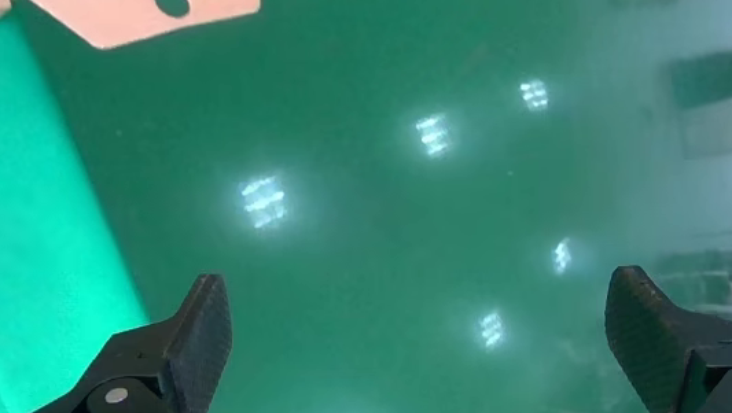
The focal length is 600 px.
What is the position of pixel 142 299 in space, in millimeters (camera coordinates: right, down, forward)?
(-164, 69, 438)

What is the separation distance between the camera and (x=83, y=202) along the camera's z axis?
1.369 feet

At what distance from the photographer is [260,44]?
52.4 cm

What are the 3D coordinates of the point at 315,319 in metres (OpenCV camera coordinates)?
(-0.047, 0.105, 0.553)

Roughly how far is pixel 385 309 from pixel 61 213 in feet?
1.071

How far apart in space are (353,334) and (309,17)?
0.988ft

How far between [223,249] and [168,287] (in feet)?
0.184

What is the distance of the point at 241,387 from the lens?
49.0 cm

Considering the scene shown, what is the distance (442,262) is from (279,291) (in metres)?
0.232

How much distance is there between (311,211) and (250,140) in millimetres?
88

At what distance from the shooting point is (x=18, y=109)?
1.301 ft

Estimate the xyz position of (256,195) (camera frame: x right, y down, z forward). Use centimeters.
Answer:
(-9.4, -0.9, 51.8)

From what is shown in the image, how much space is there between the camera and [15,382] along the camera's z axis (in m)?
0.373

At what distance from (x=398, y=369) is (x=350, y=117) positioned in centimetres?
26.7

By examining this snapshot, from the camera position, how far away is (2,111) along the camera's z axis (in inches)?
15.34

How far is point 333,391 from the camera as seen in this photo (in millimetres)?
560

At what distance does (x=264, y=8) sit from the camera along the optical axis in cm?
52.7

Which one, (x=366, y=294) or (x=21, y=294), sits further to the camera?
(x=366, y=294)

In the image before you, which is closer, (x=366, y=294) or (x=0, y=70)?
(x=0, y=70)

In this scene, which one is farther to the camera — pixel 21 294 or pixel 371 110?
pixel 371 110

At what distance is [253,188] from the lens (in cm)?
51.5
